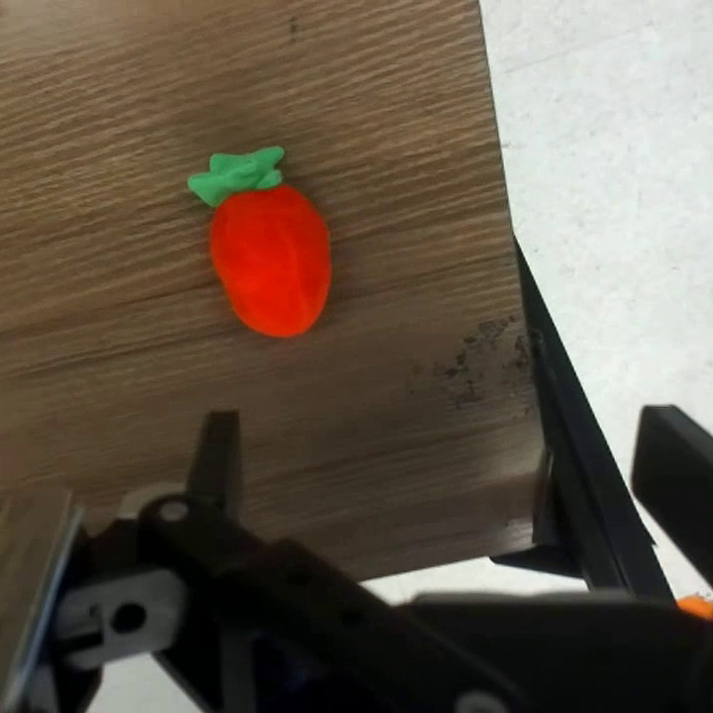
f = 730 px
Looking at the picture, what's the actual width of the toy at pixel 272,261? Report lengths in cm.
4.5
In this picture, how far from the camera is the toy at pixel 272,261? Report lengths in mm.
265
